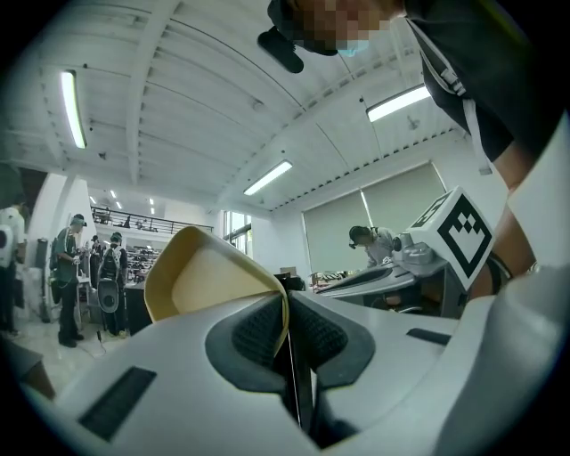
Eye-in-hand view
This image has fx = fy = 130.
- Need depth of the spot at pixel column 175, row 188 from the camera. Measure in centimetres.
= 307
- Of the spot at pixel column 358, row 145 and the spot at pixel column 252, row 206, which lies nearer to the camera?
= spot at pixel column 358, row 145
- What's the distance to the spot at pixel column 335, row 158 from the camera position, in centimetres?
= 311
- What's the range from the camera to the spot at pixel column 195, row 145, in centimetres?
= 209
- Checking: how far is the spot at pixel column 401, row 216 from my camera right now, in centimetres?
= 309
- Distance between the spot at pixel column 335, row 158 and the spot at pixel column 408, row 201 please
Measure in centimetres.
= 241
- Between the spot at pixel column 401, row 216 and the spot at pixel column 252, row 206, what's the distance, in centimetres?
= 491
